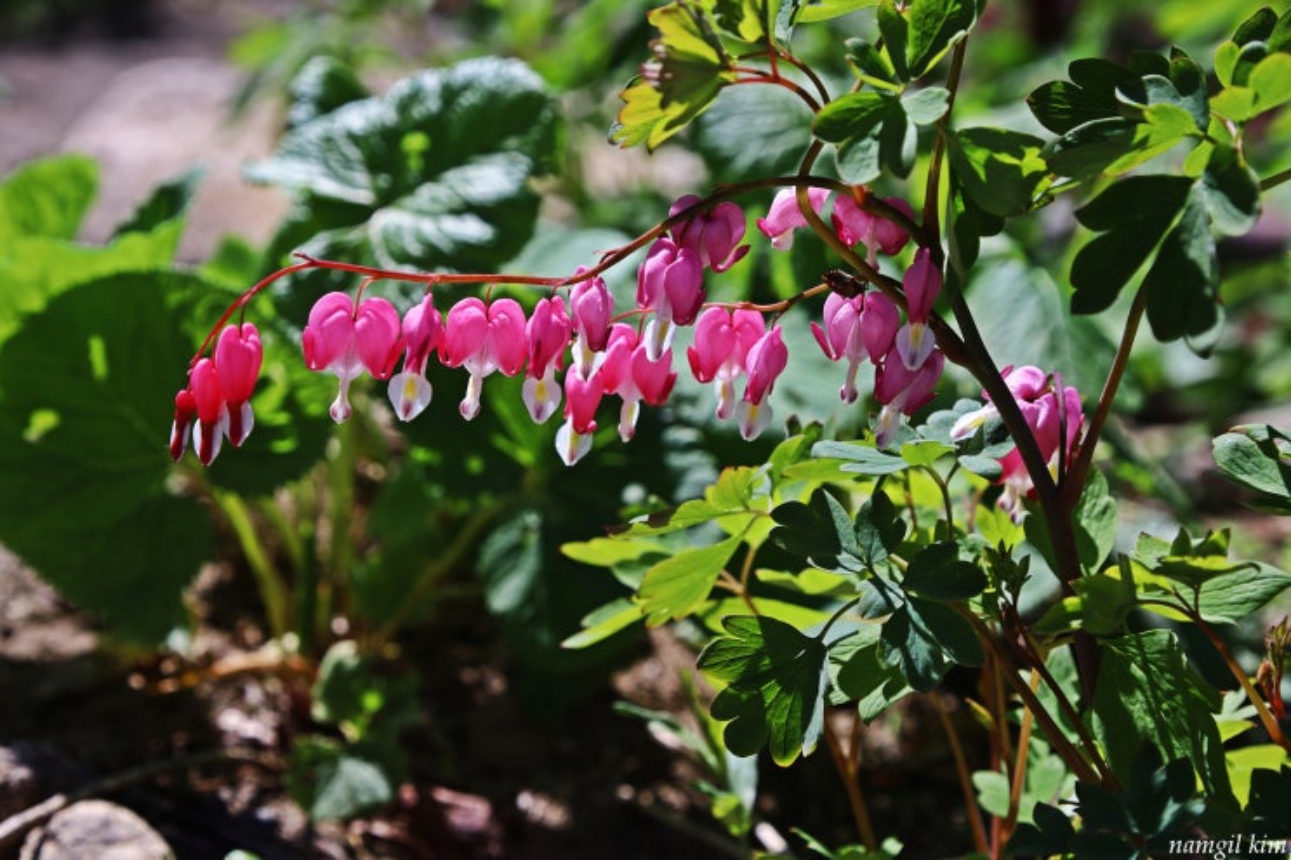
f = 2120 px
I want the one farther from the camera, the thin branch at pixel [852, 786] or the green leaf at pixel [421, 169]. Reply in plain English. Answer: Comparing the thin branch at pixel [852, 786] with the green leaf at pixel [421, 169], the object at greater depth is the green leaf.
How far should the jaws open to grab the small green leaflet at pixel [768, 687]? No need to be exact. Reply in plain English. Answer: Measured across, the small green leaflet at pixel [768, 687] comes to 5 cm.
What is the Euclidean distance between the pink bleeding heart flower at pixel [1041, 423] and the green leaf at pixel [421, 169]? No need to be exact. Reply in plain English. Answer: The segment joining the pink bleeding heart flower at pixel [1041, 423] and the green leaf at pixel [421, 169] has a length of 43 cm.
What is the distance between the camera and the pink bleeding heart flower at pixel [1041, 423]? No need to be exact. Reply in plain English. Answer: The z-distance from the camera to the pink bleeding heart flower at pixel [1041, 423] is 67 cm.
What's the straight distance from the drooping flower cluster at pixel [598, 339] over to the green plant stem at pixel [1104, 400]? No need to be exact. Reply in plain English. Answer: The actual distance between the drooping flower cluster at pixel [598, 339] and the green plant stem at pixel [1104, 400] is close to 16 cm.
